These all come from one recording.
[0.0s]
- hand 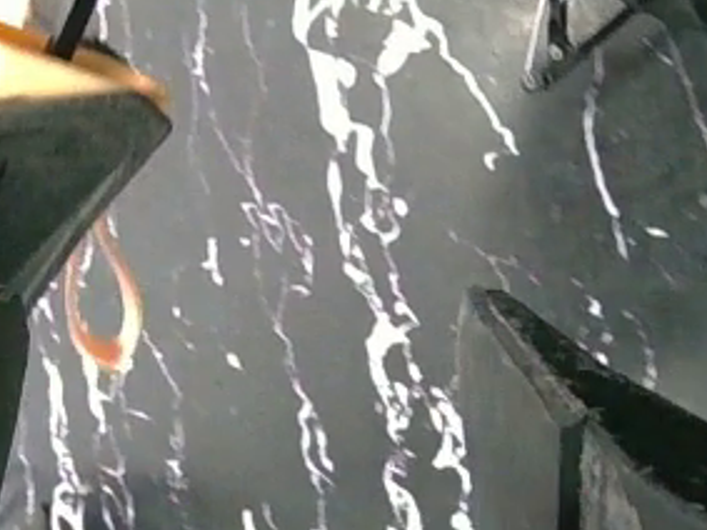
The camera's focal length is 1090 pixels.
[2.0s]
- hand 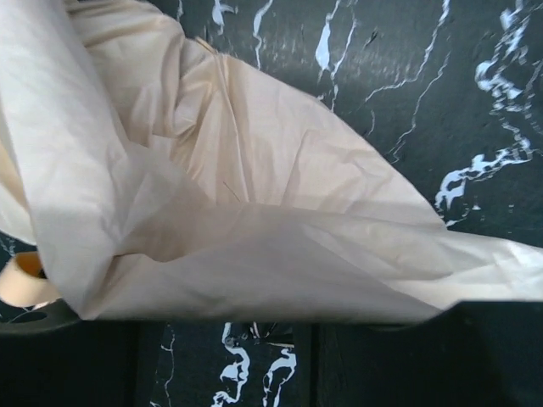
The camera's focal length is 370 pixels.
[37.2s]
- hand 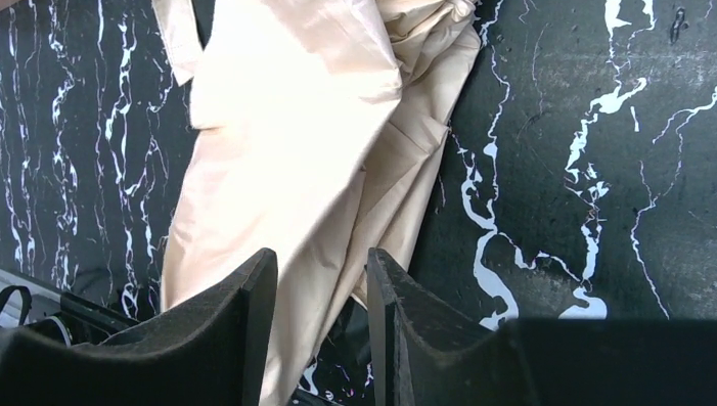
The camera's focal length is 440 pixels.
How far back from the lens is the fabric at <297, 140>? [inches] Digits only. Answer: 9
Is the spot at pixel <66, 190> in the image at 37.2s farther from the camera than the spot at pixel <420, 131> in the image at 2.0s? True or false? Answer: True
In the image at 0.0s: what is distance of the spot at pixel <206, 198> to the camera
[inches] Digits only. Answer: 15
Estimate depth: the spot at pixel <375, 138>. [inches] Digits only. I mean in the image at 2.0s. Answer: 10
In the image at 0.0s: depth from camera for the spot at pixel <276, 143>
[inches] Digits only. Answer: 13
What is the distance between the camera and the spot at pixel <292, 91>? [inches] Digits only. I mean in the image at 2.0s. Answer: 9
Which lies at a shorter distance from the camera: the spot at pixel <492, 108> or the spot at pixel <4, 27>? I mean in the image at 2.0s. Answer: spot at pixel <4, 27>
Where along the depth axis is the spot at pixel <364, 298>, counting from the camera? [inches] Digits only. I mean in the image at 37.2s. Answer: 10
